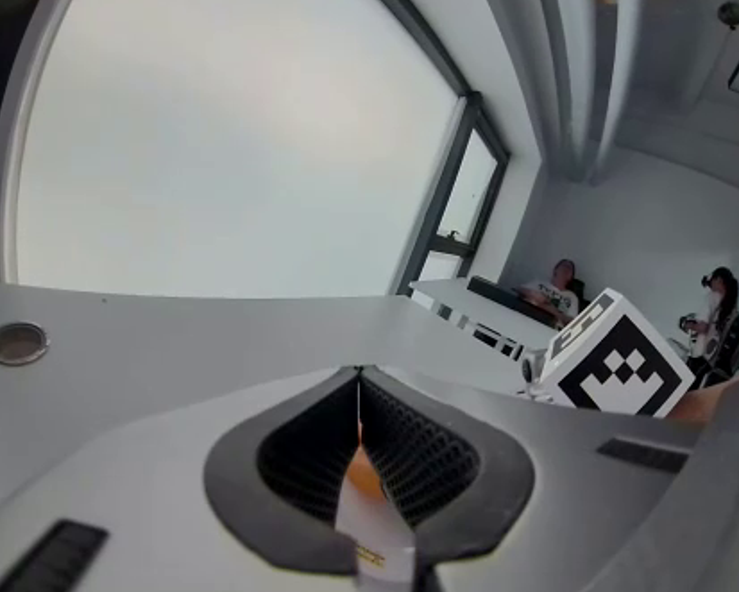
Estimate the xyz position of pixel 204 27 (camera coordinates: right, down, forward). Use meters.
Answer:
(-0.381, -0.589, 0.356)

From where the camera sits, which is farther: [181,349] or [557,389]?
[181,349]

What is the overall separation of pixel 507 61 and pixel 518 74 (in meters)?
0.127

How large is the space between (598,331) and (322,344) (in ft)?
1.154

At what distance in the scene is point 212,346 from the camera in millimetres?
304

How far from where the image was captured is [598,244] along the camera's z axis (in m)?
2.288

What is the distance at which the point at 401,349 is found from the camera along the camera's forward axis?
1.599 ft

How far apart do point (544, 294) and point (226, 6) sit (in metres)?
2.668

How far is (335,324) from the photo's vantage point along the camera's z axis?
1.591 ft

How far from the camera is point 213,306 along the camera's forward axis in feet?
1.236

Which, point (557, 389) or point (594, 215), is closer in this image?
point (557, 389)

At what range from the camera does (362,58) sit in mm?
682

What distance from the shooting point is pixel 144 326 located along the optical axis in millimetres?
270

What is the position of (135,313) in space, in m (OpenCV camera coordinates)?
(-0.290, 0.037, 0.277)

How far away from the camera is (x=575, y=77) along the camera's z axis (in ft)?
2.856

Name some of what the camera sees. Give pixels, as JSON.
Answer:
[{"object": "round metal grommet", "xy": [16, 344]}]

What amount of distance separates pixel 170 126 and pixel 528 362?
2.493 ft

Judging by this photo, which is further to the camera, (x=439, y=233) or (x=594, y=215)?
(x=594, y=215)
